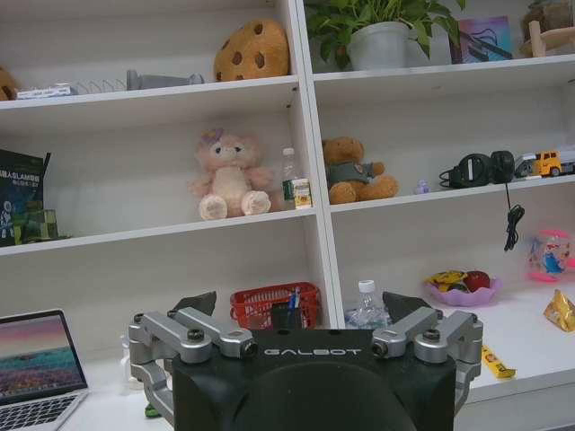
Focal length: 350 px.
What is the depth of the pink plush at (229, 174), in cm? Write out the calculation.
Real span ≈ 19.8 cm
Edge pixels: (203, 174), (272, 174)
Apparent span = 272 - 203 = 69 px
Distance = focal length · real span / apparent span = 350 · 19.8 / 69 = 100.4 cm
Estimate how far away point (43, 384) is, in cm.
74.7
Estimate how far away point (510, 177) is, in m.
1.007
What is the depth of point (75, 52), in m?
1.071
